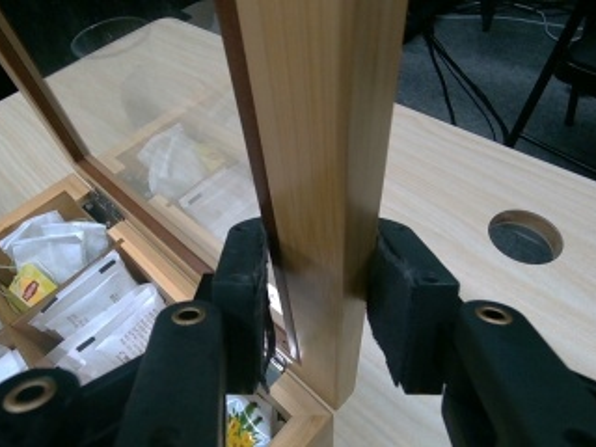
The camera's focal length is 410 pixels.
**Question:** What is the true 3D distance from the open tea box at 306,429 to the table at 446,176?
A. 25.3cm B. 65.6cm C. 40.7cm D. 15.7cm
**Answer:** A

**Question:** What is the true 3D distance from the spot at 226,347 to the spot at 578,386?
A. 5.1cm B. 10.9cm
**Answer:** A

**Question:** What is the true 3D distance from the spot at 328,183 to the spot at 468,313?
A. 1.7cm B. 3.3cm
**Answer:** B

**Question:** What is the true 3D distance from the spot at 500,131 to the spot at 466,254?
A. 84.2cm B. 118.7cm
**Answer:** B

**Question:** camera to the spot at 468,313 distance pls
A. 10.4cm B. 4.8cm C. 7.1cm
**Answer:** C

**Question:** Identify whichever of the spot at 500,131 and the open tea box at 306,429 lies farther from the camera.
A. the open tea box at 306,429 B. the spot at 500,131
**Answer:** B

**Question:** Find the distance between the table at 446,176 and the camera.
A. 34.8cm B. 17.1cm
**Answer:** A

